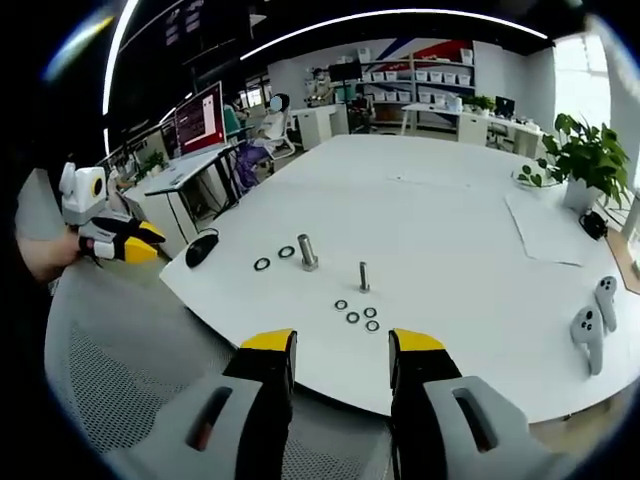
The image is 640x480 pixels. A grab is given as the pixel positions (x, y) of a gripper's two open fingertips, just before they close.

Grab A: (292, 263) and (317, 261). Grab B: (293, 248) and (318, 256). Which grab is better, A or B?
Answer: B

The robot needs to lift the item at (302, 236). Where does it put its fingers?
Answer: [[295, 252], [319, 250]]

